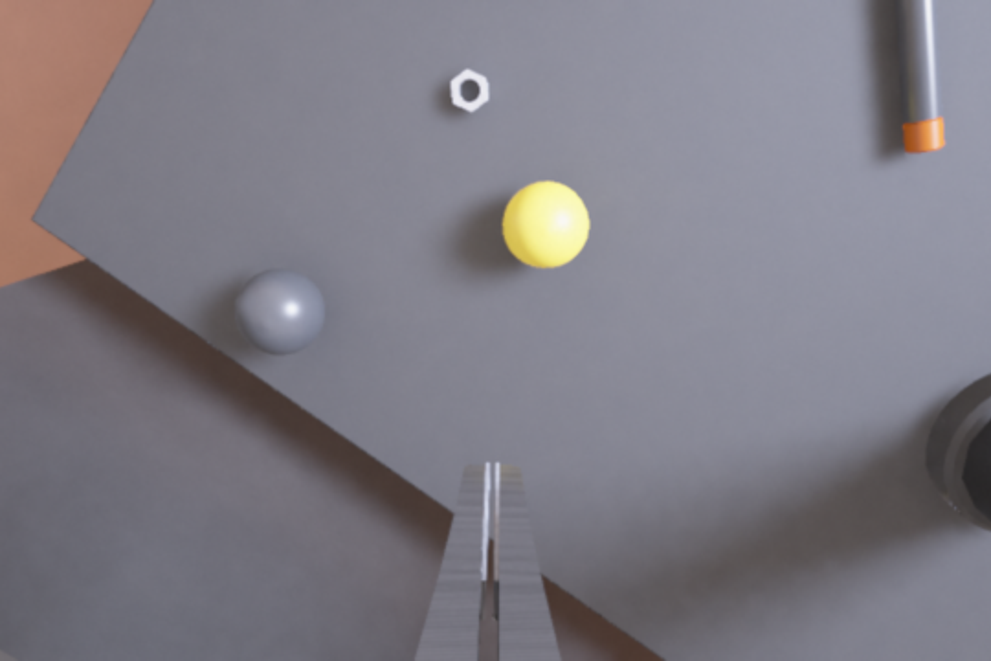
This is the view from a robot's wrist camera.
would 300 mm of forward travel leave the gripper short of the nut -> No.
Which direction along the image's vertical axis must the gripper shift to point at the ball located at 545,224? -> Up.
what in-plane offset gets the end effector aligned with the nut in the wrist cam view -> 18 mm to the left, then 73 mm up.
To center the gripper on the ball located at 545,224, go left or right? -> Right.
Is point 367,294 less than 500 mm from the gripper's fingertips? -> Yes.
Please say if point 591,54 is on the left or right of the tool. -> Right.
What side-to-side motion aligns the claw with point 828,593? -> 193 mm to the right.
